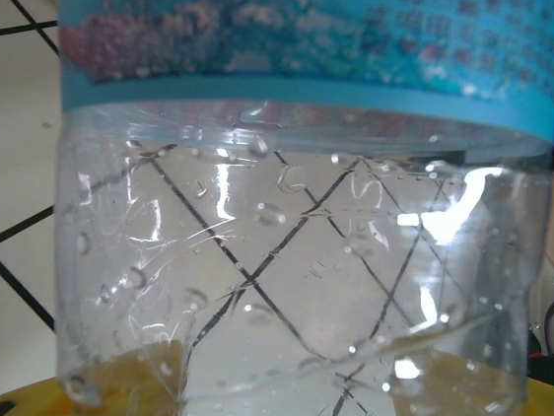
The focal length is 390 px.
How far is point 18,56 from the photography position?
0.723ft

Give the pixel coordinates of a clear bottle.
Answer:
(294,279)

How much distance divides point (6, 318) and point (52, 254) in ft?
0.112

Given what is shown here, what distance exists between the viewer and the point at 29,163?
0.655 feet

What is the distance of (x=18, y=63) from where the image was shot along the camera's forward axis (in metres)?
0.219

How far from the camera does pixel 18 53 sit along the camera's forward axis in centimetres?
22.1

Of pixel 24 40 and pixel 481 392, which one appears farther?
pixel 24 40

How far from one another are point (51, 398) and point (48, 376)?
125 millimetres

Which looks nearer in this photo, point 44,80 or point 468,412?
point 468,412

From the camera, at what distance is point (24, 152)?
0.657 ft

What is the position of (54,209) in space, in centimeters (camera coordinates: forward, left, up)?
(19.5, 11.1, -0.1)

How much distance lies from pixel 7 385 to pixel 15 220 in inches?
2.90

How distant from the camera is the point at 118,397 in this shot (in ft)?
0.217

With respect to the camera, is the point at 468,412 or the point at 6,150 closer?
the point at 468,412

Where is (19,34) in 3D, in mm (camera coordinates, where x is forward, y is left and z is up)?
(226, 147, 99)

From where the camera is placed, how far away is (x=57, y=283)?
0.603 ft

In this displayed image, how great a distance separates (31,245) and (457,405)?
191 mm

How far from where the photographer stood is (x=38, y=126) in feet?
0.691
